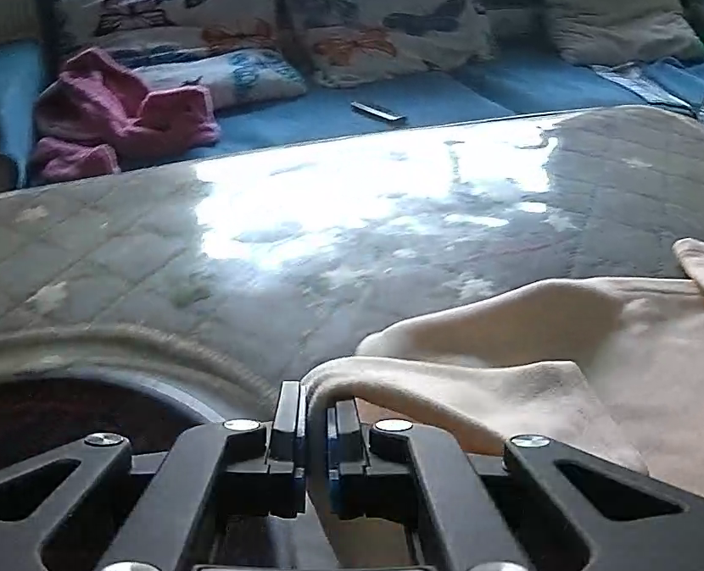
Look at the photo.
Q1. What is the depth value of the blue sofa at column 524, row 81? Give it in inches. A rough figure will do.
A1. 65 in

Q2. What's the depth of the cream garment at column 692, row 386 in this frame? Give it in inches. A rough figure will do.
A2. 11 in

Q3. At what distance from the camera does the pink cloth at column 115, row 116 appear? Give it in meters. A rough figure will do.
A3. 1.21 m

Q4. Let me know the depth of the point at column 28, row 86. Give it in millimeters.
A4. 1250 mm

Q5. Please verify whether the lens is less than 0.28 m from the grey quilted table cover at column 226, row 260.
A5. nope

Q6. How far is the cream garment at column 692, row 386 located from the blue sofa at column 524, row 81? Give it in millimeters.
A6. 1544 mm

